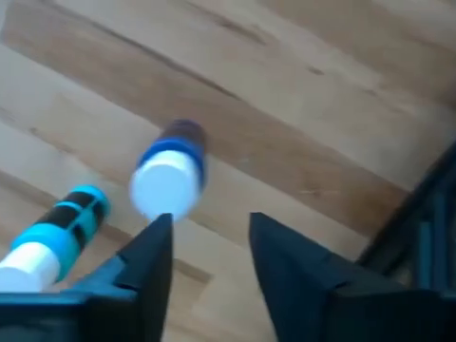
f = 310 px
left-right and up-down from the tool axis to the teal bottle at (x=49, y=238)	8.5 centimetres to the left, then 3.6 centimetres down.
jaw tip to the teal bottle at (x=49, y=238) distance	10.2 centimetres.
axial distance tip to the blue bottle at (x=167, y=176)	1.8 centimetres.
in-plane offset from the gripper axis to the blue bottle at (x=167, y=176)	1.9 centimetres to the left, then 1.1 centimetres up.
